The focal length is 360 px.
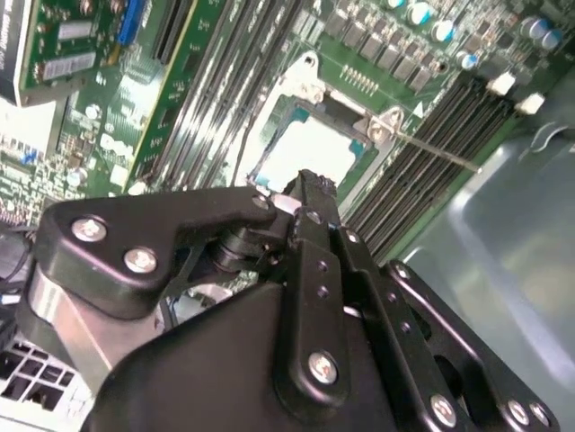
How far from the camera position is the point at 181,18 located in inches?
6.64

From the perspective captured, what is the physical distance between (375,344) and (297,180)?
87 millimetres

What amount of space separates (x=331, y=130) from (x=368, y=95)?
0.087 ft

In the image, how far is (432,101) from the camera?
193mm

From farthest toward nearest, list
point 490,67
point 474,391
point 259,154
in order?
point 259,154, point 490,67, point 474,391

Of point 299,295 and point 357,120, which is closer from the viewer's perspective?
point 299,295

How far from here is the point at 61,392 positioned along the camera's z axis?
23.8 cm

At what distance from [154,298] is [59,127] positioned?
184mm

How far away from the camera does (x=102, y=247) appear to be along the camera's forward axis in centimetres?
6.6

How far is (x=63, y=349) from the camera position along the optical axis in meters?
0.072

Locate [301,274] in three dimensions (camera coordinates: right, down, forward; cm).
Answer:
(0.4, 1.4, 8.4)

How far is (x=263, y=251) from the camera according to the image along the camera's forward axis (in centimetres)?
11.2

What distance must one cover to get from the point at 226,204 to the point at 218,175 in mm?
120

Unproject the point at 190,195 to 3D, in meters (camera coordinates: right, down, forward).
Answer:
(-0.026, -0.005, 0.097)

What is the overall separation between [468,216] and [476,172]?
0.028 m

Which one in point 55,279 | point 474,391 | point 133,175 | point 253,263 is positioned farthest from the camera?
point 133,175

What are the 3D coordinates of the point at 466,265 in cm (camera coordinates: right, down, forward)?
(9.8, 2.7, 19.1)

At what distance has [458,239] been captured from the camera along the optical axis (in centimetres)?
20.5

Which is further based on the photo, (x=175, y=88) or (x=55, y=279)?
(x=175, y=88)

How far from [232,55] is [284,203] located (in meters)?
0.096

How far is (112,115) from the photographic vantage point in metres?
0.202

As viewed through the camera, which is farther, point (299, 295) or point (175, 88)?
point (175, 88)

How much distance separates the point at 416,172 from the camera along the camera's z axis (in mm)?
212
